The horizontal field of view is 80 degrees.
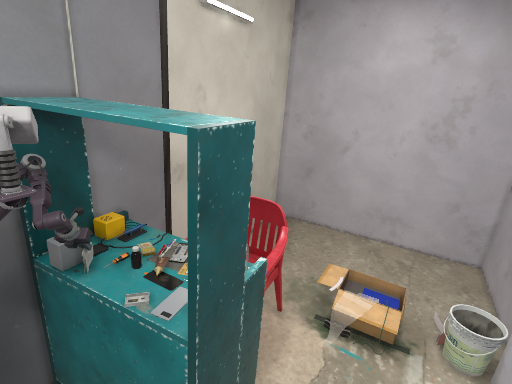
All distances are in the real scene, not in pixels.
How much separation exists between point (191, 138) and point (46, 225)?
0.64m

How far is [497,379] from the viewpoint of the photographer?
1667mm

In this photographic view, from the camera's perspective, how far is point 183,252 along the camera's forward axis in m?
1.43

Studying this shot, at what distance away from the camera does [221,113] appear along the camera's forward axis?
2.37 meters

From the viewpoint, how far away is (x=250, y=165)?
1.00 metres

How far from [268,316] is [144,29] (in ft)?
6.32

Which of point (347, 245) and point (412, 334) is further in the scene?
point (347, 245)

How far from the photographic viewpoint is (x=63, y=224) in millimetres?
1023

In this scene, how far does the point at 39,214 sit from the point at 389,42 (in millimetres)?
3025

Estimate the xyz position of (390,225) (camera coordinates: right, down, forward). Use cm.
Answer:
(142.9, 35.6, 324.4)

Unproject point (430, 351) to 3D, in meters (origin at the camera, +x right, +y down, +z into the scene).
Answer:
(1.117, 1.021, 1.954)

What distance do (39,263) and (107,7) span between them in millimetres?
1168

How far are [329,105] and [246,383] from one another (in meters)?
2.66

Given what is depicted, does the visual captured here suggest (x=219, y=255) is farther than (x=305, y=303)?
No

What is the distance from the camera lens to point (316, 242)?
3.23 metres

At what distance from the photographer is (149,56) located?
65.06 inches

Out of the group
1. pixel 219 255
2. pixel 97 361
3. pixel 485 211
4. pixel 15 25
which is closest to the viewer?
pixel 219 255

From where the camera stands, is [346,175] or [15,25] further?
[346,175]

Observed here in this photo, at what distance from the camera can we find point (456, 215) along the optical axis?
2932 millimetres

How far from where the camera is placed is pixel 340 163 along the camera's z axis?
3318 mm

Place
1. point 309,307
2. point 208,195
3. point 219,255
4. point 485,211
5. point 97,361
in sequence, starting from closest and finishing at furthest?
point 208,195 < point 219,255 < point 97,361 < point 309,307 < point 485,211

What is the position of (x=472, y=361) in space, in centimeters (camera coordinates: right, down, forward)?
(124.5, 97.5, 175.6)

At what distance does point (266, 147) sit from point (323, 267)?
1346 millimetres
